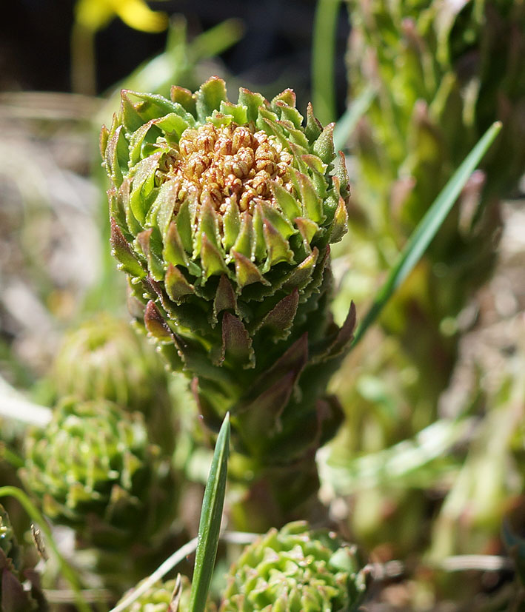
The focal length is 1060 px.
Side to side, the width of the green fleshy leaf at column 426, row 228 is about 0.1 in.
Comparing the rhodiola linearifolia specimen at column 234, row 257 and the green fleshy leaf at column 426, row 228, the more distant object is the green fleshy leaf.
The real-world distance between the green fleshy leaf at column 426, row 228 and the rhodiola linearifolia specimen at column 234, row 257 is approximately 1.9 in.
